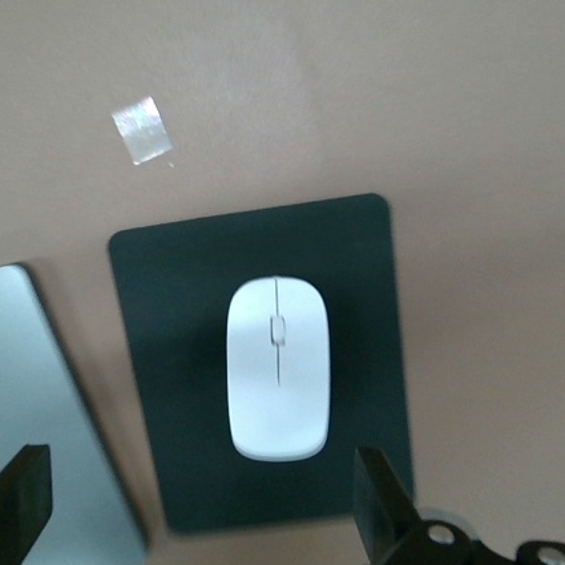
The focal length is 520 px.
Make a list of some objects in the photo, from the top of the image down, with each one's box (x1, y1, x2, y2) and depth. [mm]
- clear tape piece: [112, 97, 173, 165]; 282 mm
- dark green mouse pad: [109, 194, 413, 533]; 300 mm
- white computer mouse: [226, 277, 330, 463]; 300 mm

